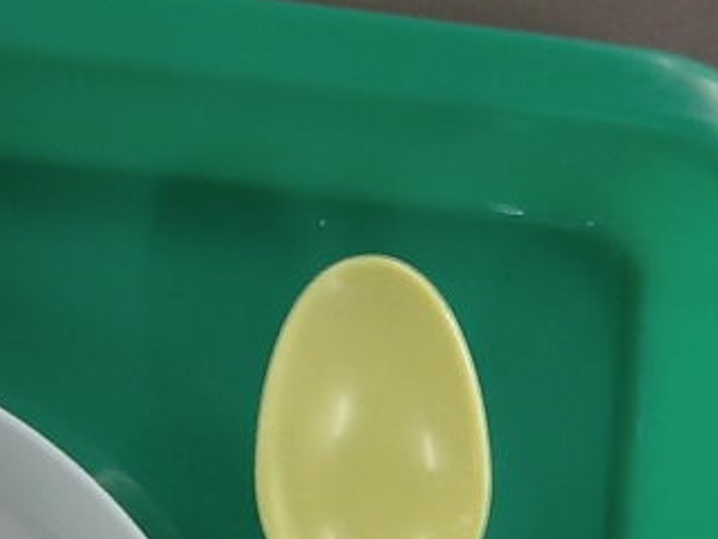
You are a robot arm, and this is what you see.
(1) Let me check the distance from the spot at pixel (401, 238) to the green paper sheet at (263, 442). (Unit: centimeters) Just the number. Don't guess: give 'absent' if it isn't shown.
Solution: absent
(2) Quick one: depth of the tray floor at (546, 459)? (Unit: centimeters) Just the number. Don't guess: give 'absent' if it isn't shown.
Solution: 19.3
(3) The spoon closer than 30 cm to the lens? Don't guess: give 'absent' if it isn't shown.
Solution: Yep
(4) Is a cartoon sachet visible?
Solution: Nope
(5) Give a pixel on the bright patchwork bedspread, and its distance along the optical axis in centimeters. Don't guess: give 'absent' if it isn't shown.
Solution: absent
